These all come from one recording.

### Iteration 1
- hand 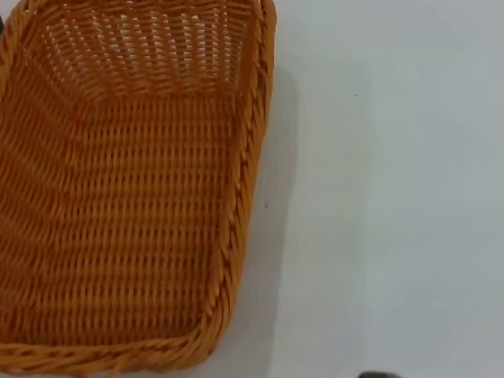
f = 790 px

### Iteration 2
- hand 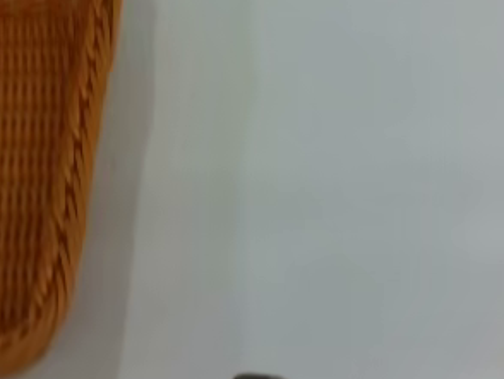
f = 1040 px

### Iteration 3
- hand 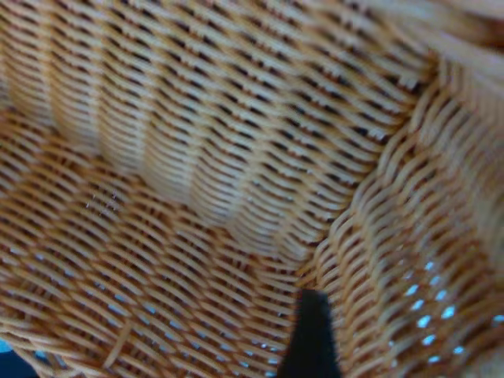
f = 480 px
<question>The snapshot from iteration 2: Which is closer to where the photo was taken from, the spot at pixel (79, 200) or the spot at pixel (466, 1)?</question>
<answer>the spot at pixel (79, 200)</answer>
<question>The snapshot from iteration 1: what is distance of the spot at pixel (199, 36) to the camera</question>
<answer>62.2 cm</answer>

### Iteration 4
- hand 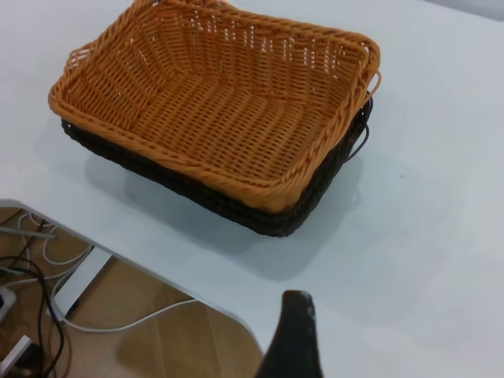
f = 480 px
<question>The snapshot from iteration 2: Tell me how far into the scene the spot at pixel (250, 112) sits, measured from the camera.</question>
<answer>58.6 cm</answer>
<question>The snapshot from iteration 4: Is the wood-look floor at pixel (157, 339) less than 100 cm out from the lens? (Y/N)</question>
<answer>N</answer>
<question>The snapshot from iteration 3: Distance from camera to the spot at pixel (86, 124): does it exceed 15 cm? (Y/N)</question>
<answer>Y</answer>
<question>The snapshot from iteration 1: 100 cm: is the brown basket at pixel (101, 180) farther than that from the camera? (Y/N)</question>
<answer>N</answer>
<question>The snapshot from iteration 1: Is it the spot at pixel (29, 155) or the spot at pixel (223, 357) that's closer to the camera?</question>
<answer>the spot at pixel (223, 357)</answer>
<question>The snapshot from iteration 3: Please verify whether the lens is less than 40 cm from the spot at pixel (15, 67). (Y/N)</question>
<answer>Y</answer>
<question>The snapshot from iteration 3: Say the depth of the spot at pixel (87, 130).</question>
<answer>30.8 cm</answer>
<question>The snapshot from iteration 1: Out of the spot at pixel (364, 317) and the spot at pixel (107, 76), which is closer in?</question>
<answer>the spot at pixel (364, 317)</answer>
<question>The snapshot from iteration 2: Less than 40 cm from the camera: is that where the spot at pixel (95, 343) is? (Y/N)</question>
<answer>N</answer>
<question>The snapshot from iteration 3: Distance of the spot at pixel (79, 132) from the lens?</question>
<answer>31.1 cm</answer>
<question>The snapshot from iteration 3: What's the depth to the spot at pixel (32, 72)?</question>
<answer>29.2 cm</answer>
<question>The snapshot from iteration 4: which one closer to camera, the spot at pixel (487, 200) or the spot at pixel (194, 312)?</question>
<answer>the spot at pixel (487, 200)</answer>
